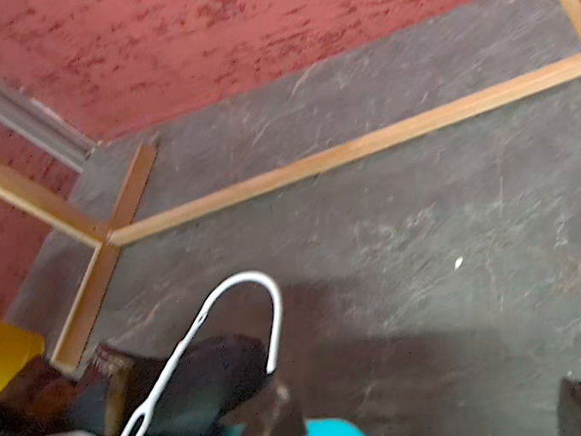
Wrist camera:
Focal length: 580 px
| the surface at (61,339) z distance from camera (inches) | 27.9 |
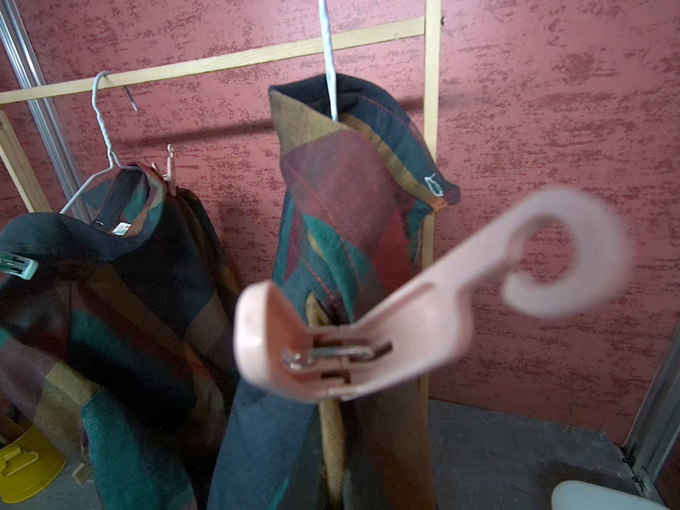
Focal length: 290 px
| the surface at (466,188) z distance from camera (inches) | 17.3 |
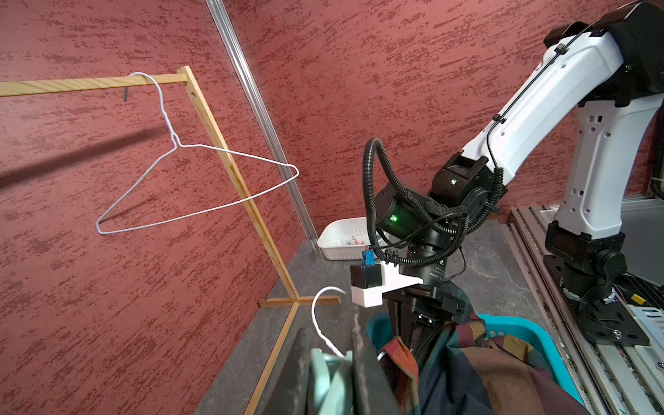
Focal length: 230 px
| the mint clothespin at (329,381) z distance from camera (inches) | 2.8 |
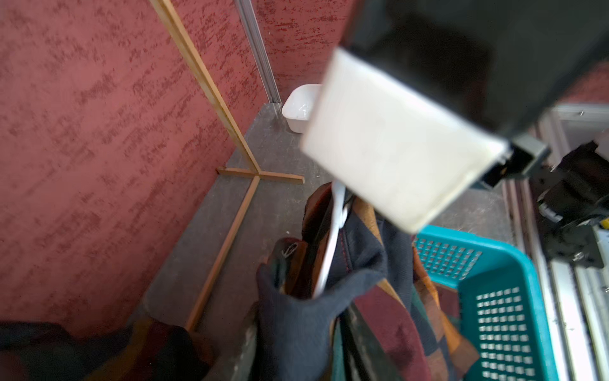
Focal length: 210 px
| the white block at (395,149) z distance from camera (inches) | 1.4 |
